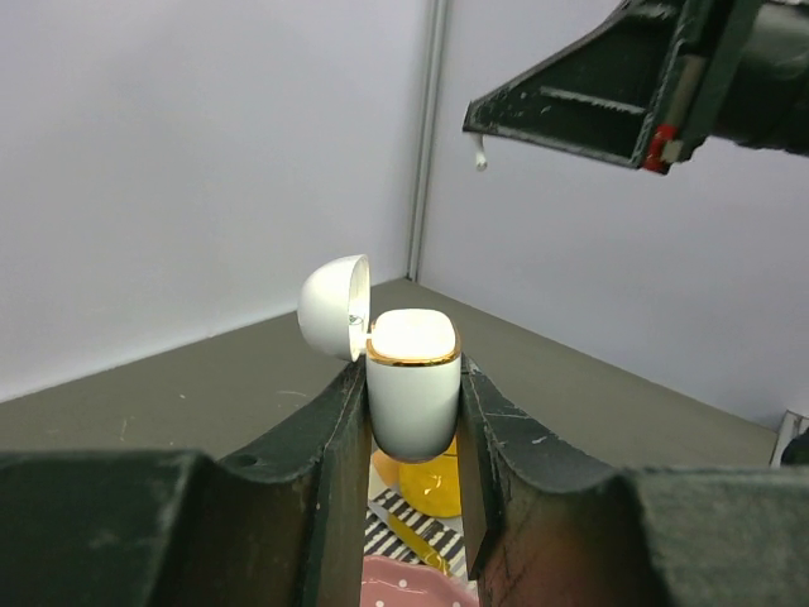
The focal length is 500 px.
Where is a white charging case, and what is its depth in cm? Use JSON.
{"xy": [411, 347], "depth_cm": 12.1}
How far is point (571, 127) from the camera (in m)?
0.233
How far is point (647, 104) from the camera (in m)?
0.224
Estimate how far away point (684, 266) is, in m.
0.761
